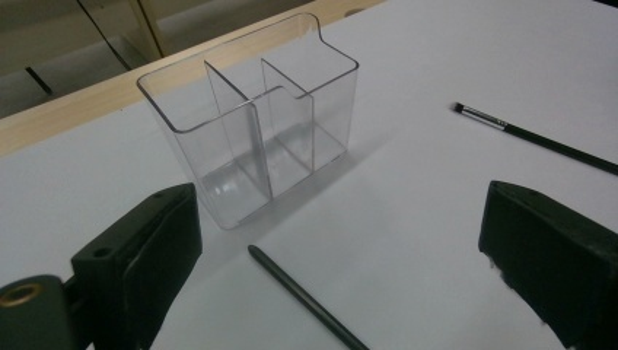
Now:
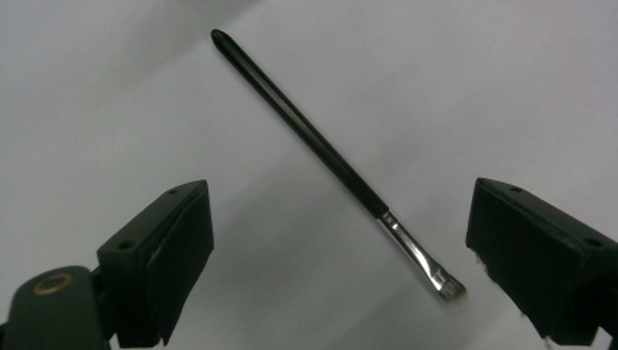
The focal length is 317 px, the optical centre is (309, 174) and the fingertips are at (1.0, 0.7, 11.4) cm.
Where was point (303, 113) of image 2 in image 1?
[318, 299]
